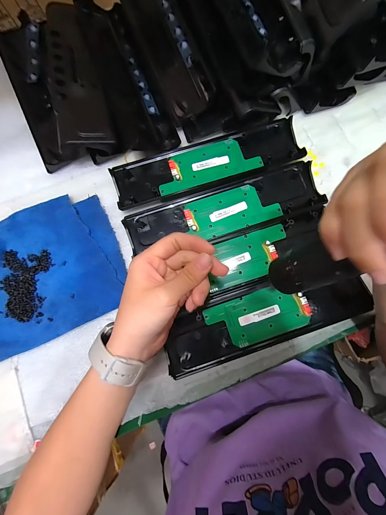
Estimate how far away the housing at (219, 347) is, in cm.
27.9
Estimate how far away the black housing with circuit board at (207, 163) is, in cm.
31.2
